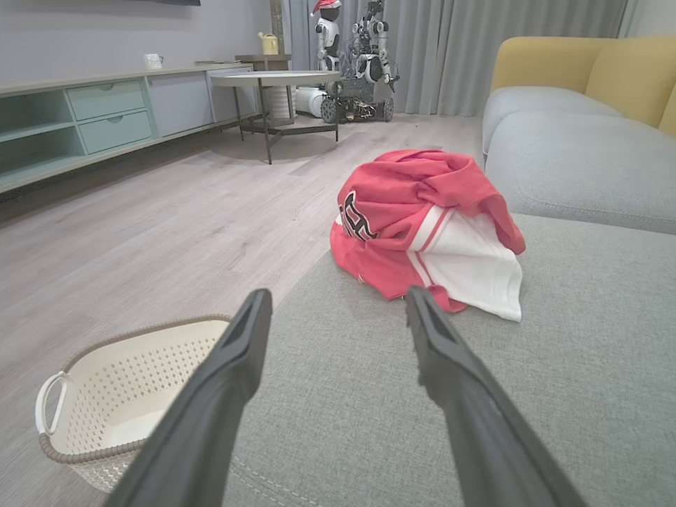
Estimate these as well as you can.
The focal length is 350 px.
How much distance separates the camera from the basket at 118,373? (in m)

About 0.622 m.

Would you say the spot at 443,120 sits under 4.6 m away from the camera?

Yes

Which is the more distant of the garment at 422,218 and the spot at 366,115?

Looks like the spot at 366,115.

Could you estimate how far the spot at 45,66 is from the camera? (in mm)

1667 mm or so.

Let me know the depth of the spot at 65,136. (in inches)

63.7 in or so.

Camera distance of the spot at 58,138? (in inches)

I'd say 64.4 in.

